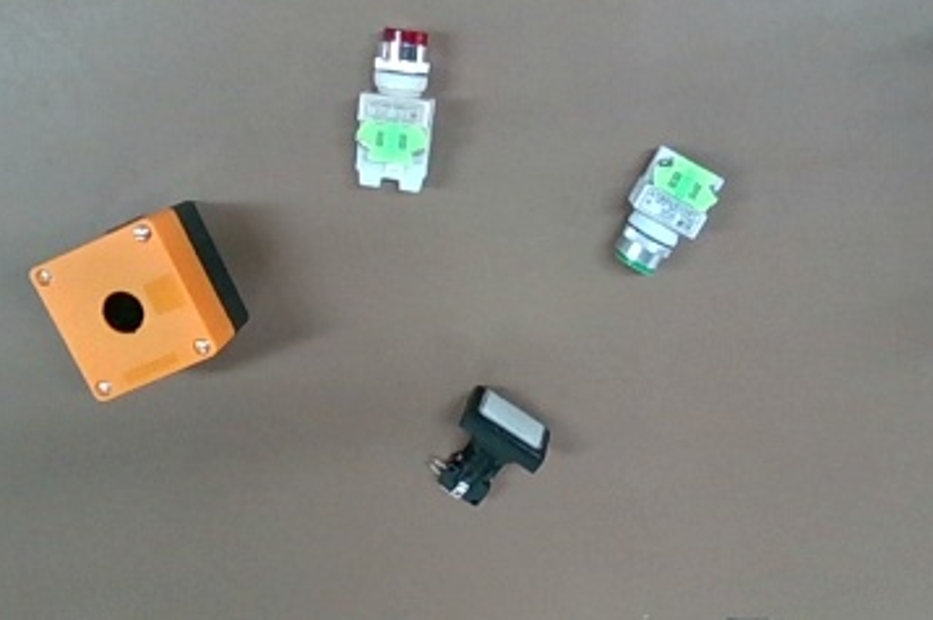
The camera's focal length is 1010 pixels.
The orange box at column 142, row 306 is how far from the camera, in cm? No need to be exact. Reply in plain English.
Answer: From the lens, the orange box at column 142, row 306 is about 51 cm away.
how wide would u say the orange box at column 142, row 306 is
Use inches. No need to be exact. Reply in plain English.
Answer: The physical width of the orange box at column 142, row 306 comes out to 4 in.
